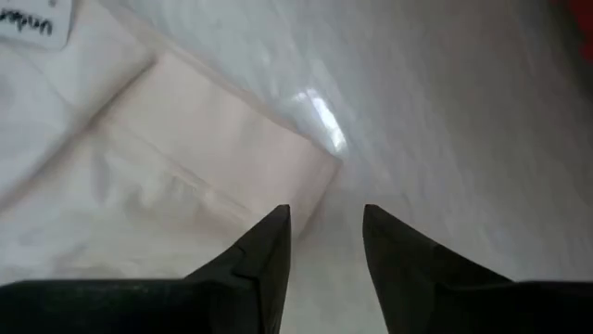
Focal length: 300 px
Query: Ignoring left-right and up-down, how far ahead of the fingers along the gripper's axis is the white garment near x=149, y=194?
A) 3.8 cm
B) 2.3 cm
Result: B)
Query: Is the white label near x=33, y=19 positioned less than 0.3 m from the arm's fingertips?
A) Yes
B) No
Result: A)
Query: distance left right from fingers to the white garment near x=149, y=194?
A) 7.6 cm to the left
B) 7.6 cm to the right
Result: A)
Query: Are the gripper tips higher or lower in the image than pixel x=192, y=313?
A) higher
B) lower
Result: A)
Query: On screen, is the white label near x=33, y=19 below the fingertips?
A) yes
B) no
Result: B)
